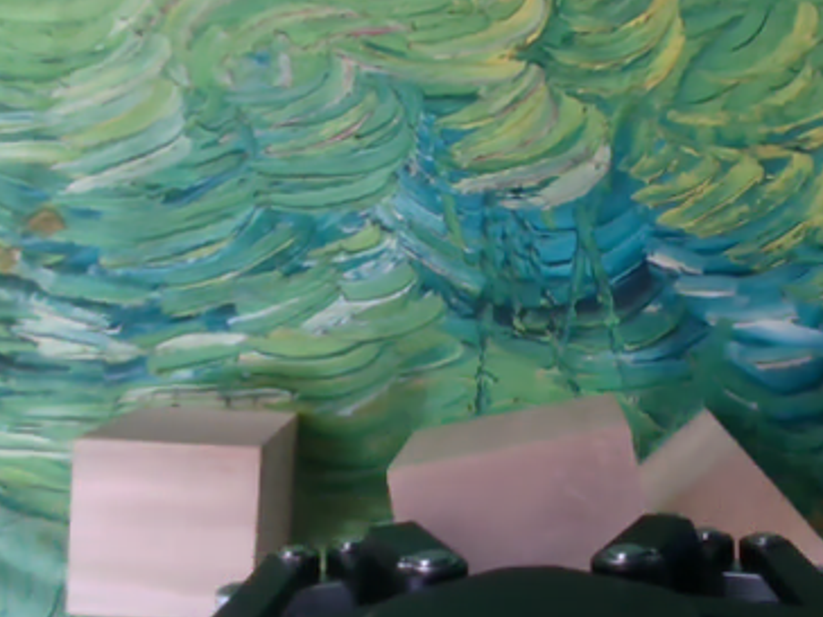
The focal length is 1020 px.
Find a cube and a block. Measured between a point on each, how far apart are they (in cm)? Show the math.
Cube: pixel (704, 478), depth ≈ 34.1 cm
Block: pixel (182, 471), depth ≈ 33.6 cm
Gap across the image ≈ 17.2 cm
Depth gap = 34.1 - 33.6 = 0.5 cm
Distance = √(gap across the image² + depth gap²) = √(17.2² + 0.5²) = 17.2 cm
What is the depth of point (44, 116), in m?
0.384
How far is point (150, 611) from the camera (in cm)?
33.7
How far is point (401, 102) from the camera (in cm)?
38.8
